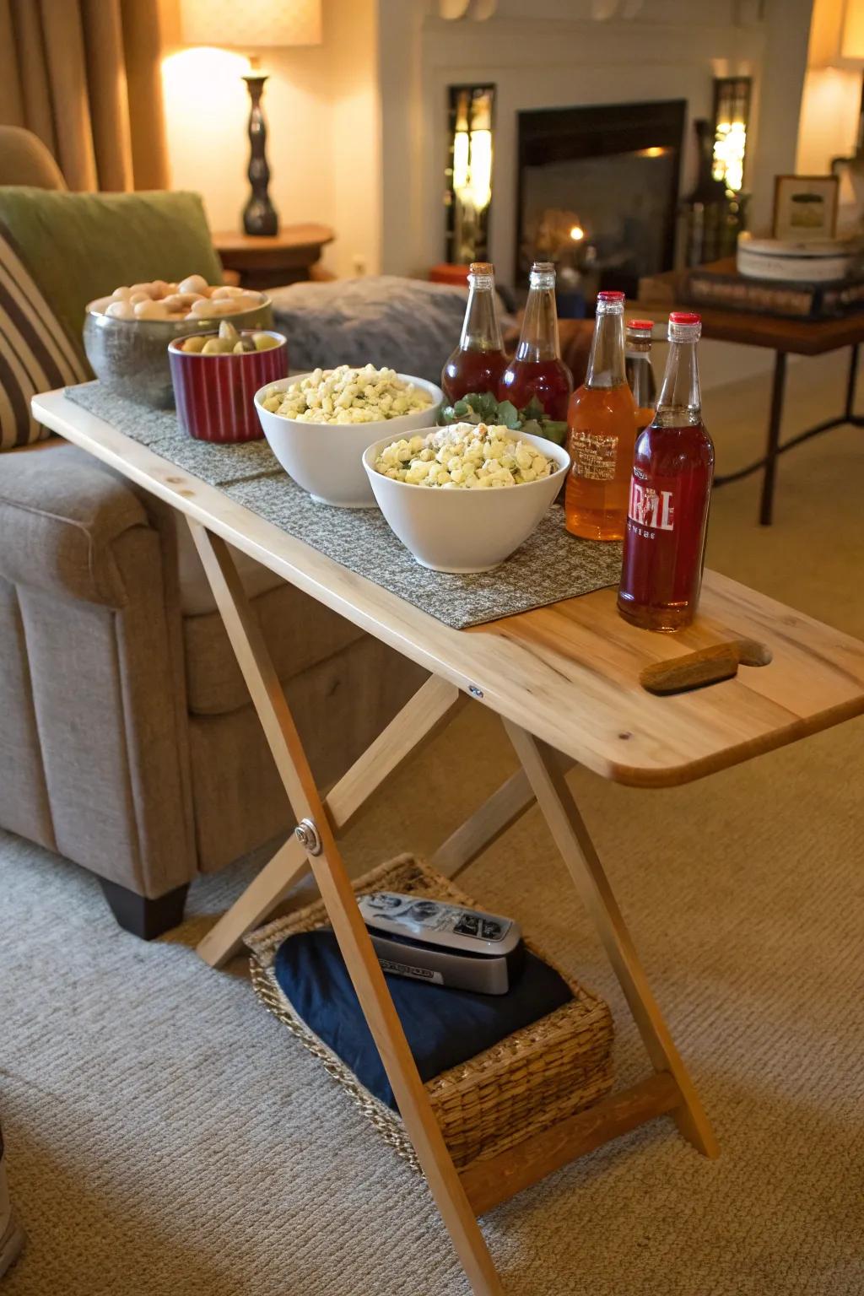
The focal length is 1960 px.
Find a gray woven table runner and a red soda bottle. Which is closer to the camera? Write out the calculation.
Gray woven table runner: pixel (365, 526), depth ≈ 181.6 cm
Red soda bottle: pixel (670, 495), depth ≈ 158.4 cm
Compare the depths: 158.4 < 181.6
Answer: red soda bottle
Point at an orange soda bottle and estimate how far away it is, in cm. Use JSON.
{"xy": [602, 432], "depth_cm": 172.6}
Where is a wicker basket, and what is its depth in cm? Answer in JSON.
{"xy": [477, 1083], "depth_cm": 189.4}
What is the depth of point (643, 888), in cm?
241.5
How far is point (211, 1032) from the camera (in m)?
2.157
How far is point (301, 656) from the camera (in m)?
2.329
